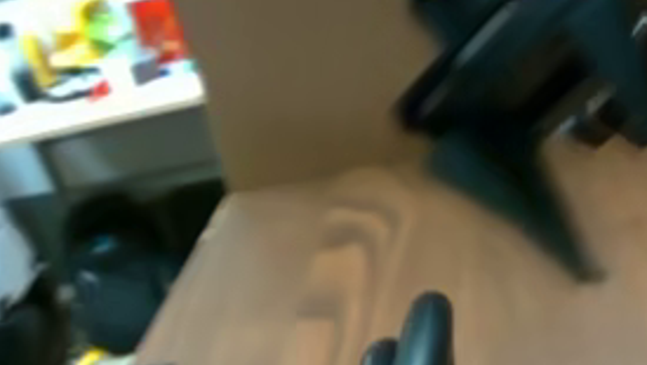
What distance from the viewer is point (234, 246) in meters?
0.81

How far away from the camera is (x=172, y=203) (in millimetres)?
2396

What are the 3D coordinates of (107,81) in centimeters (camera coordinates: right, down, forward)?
(-61.5, -28.1, 226.5)

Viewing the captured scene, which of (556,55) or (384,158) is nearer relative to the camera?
(556,55)

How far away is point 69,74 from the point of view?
242.7 centimetres

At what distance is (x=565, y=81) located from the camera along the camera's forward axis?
30.7cm

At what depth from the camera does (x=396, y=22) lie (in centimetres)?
85.4

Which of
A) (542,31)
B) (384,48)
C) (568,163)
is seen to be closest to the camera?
(542,31)

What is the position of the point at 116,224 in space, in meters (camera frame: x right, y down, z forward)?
(-0.617, 0.133, 2.325)

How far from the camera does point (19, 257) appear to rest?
1.356ft

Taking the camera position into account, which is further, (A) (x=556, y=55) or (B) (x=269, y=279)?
(B) (x=269, y=279)

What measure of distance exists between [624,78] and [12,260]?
311 millimetres

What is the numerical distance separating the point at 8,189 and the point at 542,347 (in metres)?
2.39

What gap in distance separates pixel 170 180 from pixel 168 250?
254 millimetres

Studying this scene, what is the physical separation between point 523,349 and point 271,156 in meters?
0.49

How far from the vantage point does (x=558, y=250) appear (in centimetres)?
28.3

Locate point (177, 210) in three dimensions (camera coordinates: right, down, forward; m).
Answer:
(-0.448, 0.094, 2.400)

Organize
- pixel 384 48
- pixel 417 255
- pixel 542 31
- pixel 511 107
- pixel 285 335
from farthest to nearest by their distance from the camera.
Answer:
pixel 384 48, pixel 417 255, pixel 285 335, pixel 511 107, pixel 542 31

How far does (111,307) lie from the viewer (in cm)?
218.0

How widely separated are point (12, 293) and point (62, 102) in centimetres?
200.0

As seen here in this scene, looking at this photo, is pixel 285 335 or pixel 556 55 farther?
pixel 285 335

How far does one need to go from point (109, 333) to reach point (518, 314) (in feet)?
6.09

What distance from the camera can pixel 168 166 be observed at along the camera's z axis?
2.45 meters
